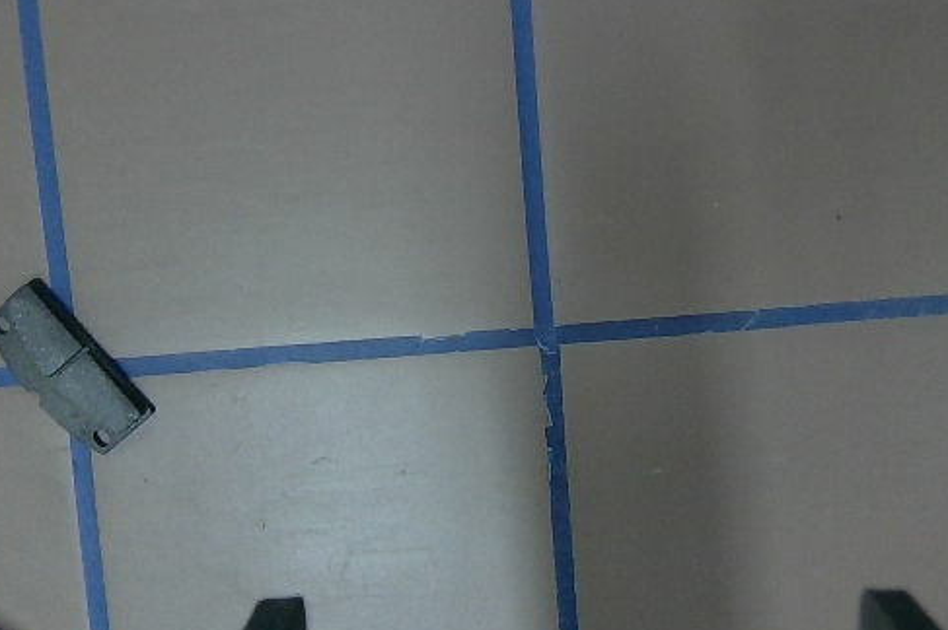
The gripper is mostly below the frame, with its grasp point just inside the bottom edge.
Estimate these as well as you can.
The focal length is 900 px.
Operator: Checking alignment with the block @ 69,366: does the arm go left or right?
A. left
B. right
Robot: A
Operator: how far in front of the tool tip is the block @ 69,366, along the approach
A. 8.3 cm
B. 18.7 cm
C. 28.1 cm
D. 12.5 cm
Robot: C
